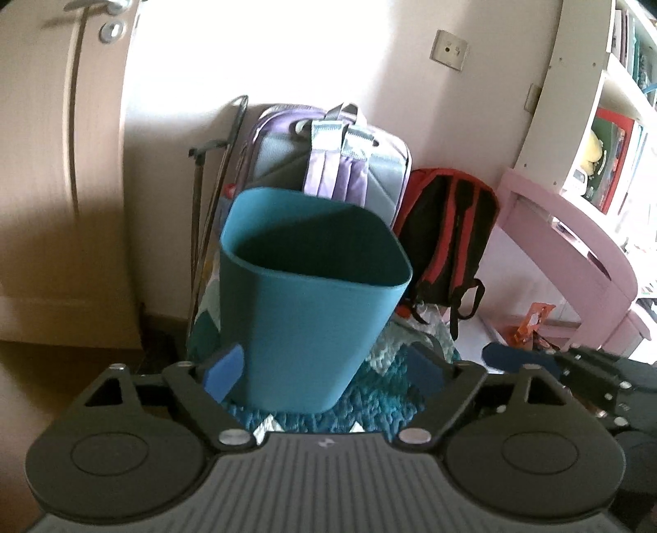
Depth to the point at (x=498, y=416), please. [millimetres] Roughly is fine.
56 millimetres
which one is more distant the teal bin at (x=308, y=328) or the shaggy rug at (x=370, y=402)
the shaggy rug
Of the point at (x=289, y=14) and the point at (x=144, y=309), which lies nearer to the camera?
the point at (x=289, y=14)
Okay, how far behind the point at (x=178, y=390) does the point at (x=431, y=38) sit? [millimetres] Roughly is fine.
445 millimetres
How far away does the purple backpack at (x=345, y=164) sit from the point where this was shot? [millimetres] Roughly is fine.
494 millimetres
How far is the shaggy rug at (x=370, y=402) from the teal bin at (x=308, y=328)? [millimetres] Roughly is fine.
284 millimetres
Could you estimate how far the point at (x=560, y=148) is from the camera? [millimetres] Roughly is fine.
527 millimetres
